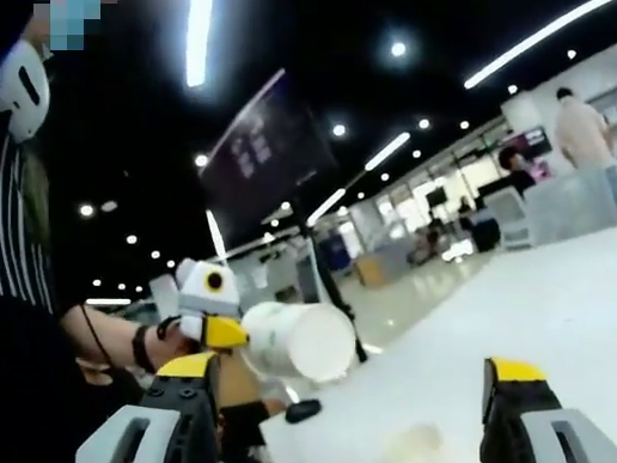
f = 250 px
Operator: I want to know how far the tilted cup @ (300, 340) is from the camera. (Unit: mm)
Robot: 150 mm or so.
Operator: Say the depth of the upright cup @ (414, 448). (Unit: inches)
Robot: About 6.8 in from the camera.
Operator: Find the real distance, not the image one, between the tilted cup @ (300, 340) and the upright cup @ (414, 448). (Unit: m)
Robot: Somewhere around 0.189 m.
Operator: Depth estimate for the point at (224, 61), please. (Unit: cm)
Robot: Approximately 196.2 cm.
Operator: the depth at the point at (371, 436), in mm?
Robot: The camera is 333 mm from the point at (371, 436).
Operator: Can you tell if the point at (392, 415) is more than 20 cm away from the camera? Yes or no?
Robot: Yes
